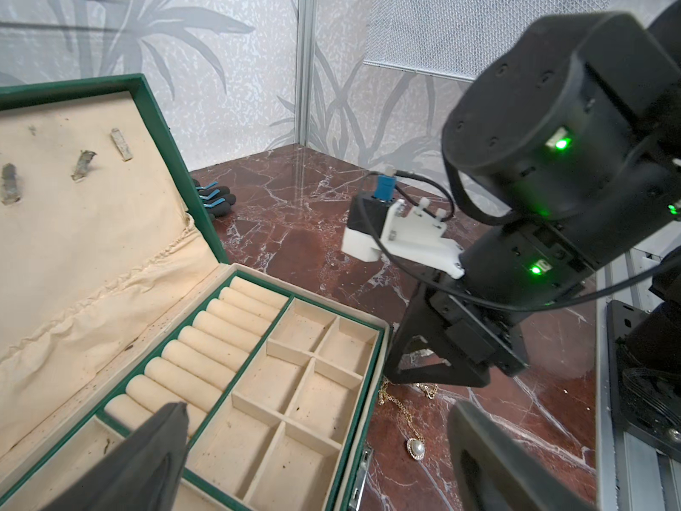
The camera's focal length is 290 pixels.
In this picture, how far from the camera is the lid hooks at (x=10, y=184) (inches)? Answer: 7 in
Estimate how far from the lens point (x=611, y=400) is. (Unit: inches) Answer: 12 in
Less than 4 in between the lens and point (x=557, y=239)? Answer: No
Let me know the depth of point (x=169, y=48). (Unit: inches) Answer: 20 in
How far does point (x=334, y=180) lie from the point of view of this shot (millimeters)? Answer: 649 mm
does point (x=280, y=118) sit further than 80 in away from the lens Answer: No
